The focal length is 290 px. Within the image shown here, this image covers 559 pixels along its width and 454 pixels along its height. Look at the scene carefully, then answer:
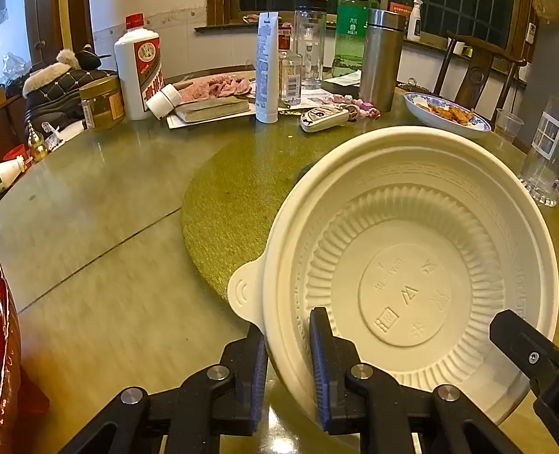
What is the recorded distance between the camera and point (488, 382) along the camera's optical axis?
102 mm

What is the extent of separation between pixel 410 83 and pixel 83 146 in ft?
2.78

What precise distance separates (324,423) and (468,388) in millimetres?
104

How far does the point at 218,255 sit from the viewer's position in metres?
0.21

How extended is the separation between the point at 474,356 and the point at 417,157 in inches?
4.46

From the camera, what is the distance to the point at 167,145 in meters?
0.39

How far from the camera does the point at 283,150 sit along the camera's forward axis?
33.1 cm

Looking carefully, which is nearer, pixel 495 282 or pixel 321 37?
pixel 495 282

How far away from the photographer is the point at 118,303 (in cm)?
19.9

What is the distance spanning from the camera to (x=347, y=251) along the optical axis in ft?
0.48

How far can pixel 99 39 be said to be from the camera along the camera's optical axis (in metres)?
1.30

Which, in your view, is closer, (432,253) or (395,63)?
(432,253)

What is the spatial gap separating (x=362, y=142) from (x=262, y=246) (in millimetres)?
125

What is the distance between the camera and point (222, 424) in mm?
62

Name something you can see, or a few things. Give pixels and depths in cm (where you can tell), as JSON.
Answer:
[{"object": "chair", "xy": [479, 63], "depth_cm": 91.4}, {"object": "glass mug", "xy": [557, 156]}, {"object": "cream plastic bowl", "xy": [414, 263], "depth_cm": 14.6}, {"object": "steel flask", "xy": [379, 59], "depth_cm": 40.7}]

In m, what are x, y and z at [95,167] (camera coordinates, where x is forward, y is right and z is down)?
(0.349, -0.268, -0.089)

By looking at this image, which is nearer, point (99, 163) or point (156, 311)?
point (156, 311)

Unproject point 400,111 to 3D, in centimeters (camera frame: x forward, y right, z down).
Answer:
(48.9, 23.1, -22.7)
